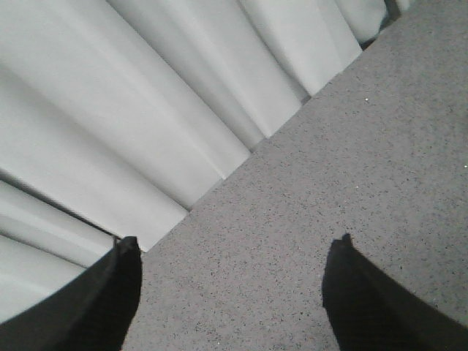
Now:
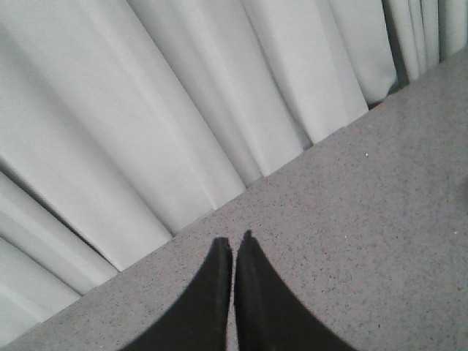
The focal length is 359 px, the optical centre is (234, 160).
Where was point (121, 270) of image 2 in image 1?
[146, 250]
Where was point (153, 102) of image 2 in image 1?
[143, 87]
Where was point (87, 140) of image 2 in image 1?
[85, 135]
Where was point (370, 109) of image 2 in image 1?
[363, 49]
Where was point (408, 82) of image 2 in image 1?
[399, 14]
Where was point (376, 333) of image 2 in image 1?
[399, 275]
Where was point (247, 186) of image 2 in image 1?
[252, 151]
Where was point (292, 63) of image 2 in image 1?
[278, 18]
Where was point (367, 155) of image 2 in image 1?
[367, 99]
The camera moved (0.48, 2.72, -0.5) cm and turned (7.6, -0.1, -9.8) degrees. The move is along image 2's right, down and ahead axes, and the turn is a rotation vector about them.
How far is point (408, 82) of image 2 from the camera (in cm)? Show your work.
In image 1: (399, 14)
Lens distortion: small
With the camera's turn undone = (399, 14) rotated by (-7.6, 0.1, 9.8) degrees = (411, 95)
Disparity in y = 95 - 82 = 13 px
Pixels from centre = 95 - 160 = -65 px
Depth = (focal length * move down - pixels from centre * move ahead) / disparity = (359 * 2.72 - (-65) * (-0.5)) / 13 = (976.48 - 32.5) / 13 = 943.98 / 13 = 72.6 cm
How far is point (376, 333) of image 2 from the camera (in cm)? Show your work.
In image 1: (399, 275)
Lens distortion: small
With the camera's turn undone = (399, 275) rotated by (-7.6, 0.1, 9.8) degrees = (382, 359)
Disparity in y = 359 - 333 = 26 px
Pixels from centre = 359 - 160 = 199 px
Depth = (focal length * move down - pixels from centre * move ahead) / disparity = (359 * 2.72 - 199 * (-0.5)) / 26 = (976.48 - (-99.5)) / 26 = 1075.98 / 26 = 41.4 cm
